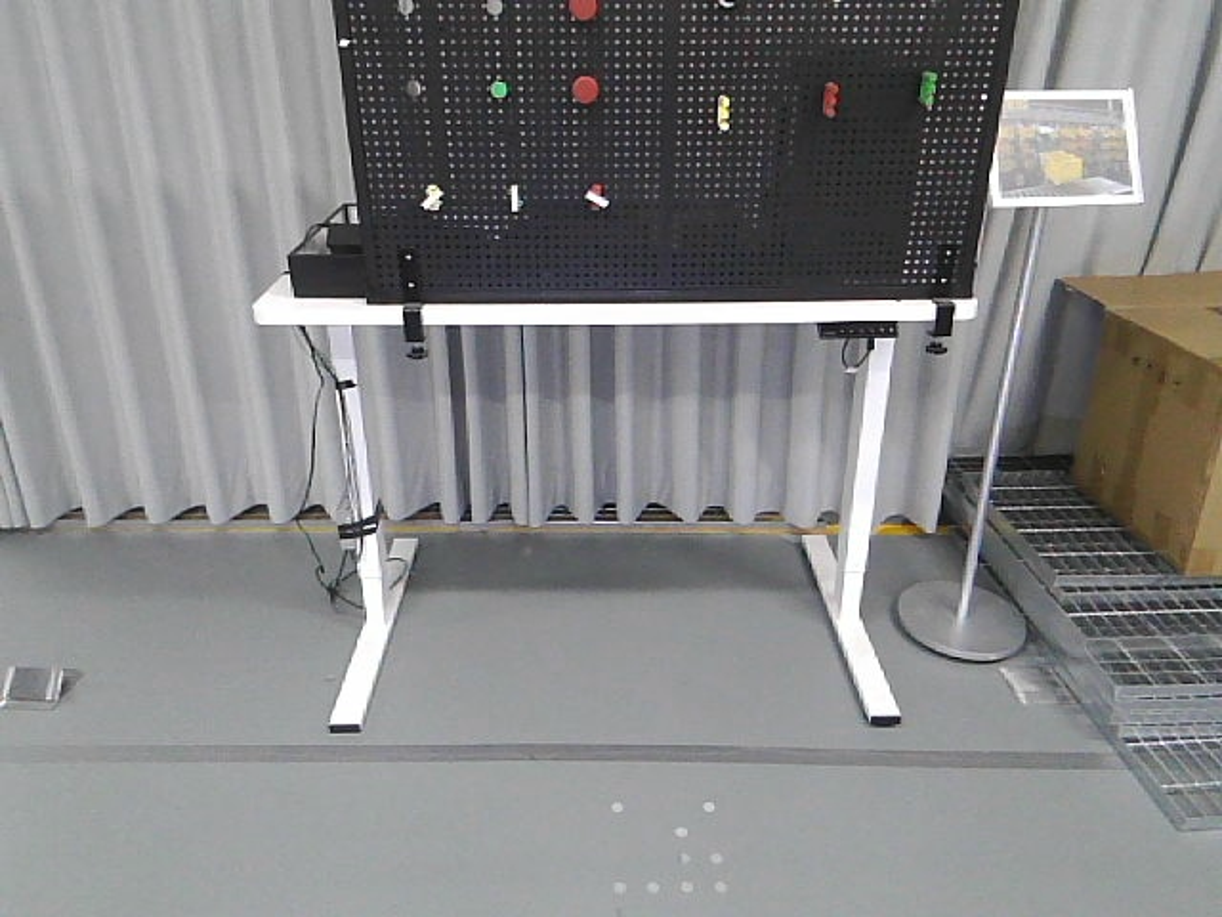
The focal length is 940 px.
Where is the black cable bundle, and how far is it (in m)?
(333, 507), 2.480 m
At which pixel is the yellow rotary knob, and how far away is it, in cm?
(722, 115), 138.9 cm
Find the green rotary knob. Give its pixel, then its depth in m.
(928, 83), 1.369 m
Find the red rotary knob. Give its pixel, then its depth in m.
(831, 94), 1.387 m
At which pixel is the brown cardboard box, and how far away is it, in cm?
(1135, 373), 198.4 cm
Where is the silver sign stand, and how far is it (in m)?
(1074, 146), 1.681 m
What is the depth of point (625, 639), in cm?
208.9
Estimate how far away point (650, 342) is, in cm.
233.0
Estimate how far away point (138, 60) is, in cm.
205.0
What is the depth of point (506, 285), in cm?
150.0
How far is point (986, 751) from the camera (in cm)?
177.7
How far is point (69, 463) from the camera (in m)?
2.500
